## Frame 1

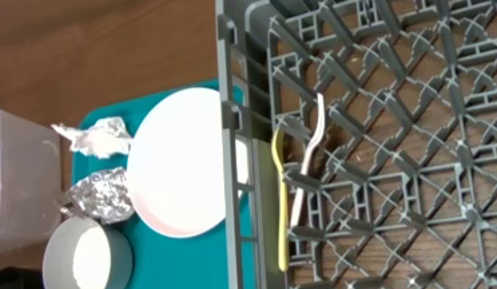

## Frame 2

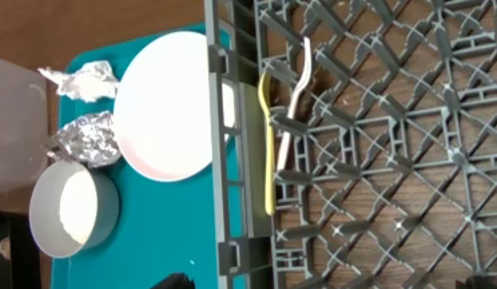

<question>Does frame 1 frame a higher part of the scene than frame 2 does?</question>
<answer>Yes.</answer>
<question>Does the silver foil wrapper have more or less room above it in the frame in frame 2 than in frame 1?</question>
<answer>Less.</answer>
